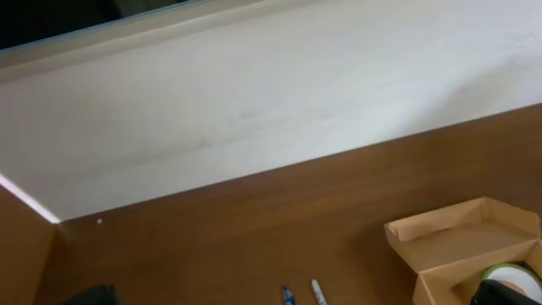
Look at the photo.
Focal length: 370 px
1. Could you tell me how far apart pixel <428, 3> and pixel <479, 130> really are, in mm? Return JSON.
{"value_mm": 338}
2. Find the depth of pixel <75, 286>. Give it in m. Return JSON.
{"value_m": 0.759}
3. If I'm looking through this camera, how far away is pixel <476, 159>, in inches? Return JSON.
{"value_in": 29.1}
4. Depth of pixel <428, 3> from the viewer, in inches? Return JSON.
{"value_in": 24.1}
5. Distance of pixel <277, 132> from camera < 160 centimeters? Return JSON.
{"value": true}
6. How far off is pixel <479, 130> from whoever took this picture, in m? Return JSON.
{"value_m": 0.789}
